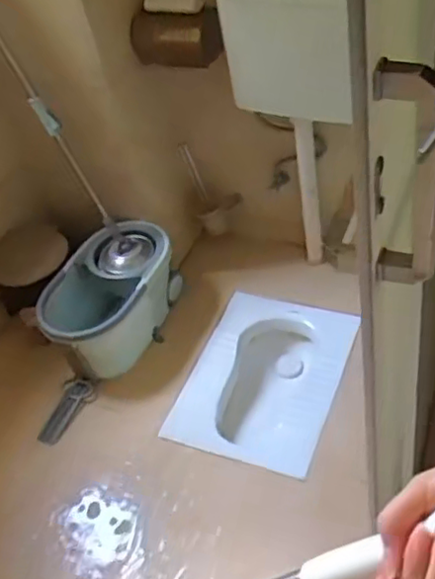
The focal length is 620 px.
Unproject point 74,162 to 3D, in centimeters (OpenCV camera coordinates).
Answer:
(-39.5, -35.8, 175.3)

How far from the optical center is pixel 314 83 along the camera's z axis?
4.593 ft

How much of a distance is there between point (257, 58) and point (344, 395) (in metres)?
0.83

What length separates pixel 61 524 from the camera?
1533 mm

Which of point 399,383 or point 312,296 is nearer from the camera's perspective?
point 399,383

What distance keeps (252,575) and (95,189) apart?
1061 millimetres

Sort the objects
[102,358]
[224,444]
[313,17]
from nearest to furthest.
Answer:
[313,17] → [224,444] → [102,358]

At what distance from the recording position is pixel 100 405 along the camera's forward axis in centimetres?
176.8

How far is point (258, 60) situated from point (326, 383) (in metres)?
0.89

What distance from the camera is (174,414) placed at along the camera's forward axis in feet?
5.32

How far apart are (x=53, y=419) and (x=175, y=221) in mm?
633

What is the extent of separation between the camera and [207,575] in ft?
4.64

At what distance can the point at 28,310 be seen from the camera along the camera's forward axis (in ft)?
6.13

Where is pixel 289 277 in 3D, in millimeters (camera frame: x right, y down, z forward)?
(228, -41, 1946)

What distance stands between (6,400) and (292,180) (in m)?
0.98

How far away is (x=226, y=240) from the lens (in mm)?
1897

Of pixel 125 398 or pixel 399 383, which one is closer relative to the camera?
pixel 399 383

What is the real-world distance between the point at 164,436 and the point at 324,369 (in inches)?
18.81

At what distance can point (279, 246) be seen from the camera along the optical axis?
1.92 meters

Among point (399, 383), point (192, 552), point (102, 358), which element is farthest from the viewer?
point (102, 358)

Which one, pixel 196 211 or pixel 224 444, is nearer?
pixel 224 444

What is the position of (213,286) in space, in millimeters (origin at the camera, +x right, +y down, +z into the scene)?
(-10, -14, 1928)

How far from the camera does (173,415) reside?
162.3 centimetres
